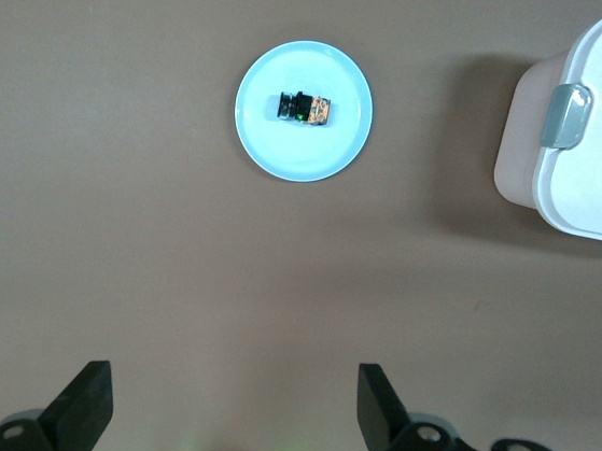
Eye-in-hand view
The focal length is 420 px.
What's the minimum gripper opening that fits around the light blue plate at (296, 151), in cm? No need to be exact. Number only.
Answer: 19
